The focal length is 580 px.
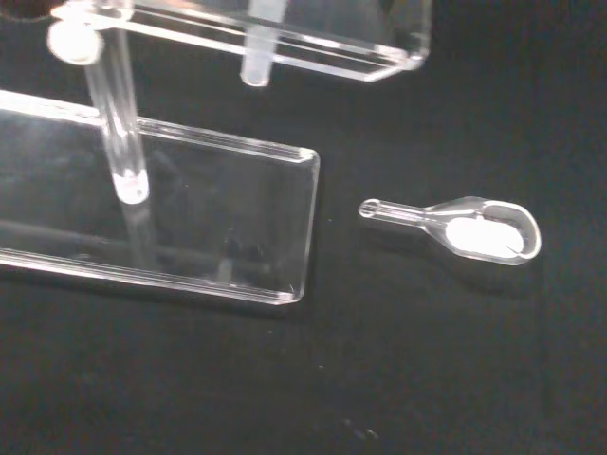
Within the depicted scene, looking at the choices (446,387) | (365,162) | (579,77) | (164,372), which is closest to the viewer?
(164,372)

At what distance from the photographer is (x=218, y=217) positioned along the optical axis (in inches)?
12.78

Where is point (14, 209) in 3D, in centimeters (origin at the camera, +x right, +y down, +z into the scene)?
(-15.2, -1.0, 30.6)

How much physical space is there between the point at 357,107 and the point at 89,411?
0.234 meters

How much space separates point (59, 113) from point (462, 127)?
0.248m

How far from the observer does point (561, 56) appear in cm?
42.3

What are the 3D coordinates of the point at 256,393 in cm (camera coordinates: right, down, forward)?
(-2.5, 8.3, 29.1)

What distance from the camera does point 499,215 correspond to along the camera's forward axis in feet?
1.123

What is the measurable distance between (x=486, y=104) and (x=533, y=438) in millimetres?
212

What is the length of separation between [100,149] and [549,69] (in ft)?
1.016

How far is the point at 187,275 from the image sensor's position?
1.012ft

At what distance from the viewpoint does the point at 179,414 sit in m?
0.281

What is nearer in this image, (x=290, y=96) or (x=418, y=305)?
(x=418, y=305)

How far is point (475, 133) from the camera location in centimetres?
38.2

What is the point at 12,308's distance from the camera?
0.287 m

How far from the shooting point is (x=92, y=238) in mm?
307

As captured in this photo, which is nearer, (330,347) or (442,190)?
(330,347)

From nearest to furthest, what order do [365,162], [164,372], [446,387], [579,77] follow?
[164,372] → [446,387] → [365,162] → [579,77]

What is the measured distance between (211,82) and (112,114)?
129 millimetres

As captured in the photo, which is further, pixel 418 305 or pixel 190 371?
pixel 418 305

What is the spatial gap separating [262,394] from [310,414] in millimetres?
26

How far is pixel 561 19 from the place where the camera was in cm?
43.9

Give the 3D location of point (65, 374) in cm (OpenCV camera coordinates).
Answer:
(-11.5, 7.0, 27.9)
